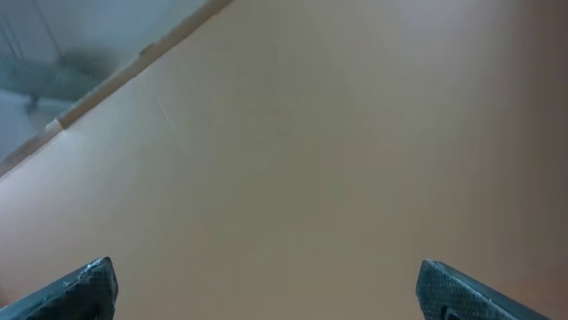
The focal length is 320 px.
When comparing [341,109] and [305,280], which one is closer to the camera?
[341,109]

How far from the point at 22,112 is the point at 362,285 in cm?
171.7

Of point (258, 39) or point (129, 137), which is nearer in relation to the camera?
point (258, 39)

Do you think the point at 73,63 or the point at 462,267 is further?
the point at 73,63

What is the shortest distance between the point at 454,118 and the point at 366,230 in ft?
0.84

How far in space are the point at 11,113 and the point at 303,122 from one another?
1631 mm

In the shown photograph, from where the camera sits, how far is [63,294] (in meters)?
0.07

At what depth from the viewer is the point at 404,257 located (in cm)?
60.3

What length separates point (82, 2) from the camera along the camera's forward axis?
1.40 metres

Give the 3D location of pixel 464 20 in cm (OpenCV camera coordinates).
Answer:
(31.3, -24.1, 54.8)

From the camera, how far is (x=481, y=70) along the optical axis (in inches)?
21.69

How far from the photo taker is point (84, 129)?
613 millimetres

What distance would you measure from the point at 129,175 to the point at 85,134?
119 millimetres

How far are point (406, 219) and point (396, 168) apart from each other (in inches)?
3.89

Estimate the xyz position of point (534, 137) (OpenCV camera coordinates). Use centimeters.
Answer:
(42.9, -3.9, 54.5)

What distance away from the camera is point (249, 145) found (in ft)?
2.06

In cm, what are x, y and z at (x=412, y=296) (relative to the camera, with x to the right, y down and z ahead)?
(24.5, 26.0, 60.6)

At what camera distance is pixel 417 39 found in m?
0.56

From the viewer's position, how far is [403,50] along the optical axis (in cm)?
56.9

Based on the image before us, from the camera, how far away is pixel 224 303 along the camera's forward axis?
0.67 meters

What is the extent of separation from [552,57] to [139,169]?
0.77 meters
